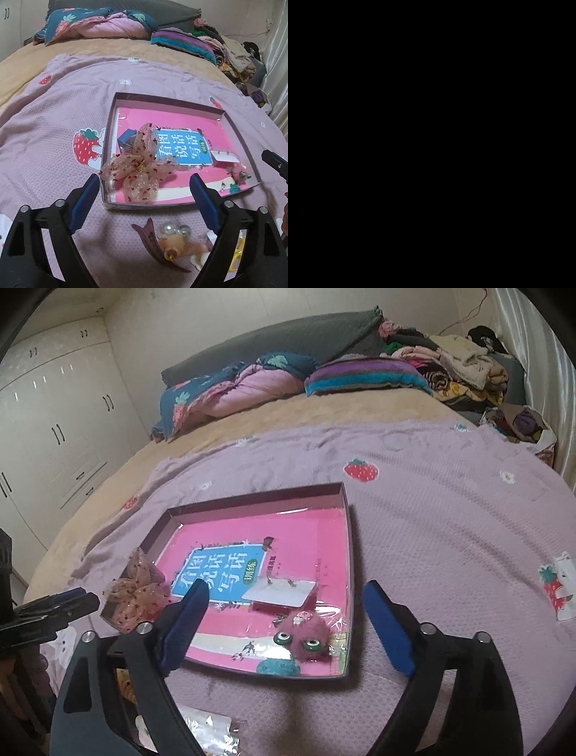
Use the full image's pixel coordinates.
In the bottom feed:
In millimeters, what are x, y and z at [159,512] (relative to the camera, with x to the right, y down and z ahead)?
(-271, -28, 417)

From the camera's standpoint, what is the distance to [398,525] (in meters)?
0.233

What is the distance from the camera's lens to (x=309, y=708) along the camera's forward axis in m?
0.127

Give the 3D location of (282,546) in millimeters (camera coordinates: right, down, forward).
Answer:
(-5, 26, 270)

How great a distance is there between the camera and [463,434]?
0.355 metres

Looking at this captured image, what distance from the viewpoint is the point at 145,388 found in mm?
1885

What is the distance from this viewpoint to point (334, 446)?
43.2 centimetres

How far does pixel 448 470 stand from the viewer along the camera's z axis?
28.1cm

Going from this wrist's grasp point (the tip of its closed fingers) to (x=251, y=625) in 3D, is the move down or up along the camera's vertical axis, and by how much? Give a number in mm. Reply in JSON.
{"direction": "down", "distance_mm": 62}

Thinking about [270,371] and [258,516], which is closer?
[258,516]

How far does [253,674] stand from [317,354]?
2003mm

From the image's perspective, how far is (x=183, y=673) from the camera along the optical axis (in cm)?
16.8

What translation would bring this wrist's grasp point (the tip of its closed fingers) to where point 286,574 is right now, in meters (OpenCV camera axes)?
(-0.002, 0.017, 0.105)

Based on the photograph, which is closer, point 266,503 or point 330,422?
point 266,503

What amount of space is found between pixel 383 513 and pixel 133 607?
331 mm

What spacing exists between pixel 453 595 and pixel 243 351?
2163 millimetres

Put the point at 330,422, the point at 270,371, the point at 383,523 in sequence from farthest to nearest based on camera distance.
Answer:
the point at 270,371
the point at 330,422
the point at 383,523

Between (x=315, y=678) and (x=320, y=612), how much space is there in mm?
78

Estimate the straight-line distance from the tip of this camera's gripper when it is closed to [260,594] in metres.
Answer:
0.085

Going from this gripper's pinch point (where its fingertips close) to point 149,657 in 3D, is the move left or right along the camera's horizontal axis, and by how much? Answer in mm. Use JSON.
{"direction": "left", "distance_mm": 47}

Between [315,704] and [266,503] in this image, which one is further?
[266,503]

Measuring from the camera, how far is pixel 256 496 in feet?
1.034

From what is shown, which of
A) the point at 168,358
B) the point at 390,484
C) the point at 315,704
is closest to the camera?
the point at 315,704

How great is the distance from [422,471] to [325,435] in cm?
26.1

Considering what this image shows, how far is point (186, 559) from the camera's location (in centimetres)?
30.0

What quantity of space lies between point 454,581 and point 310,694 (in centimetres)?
16.7

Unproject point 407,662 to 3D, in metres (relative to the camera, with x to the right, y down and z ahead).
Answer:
(0.045, 0.051, 0.060)
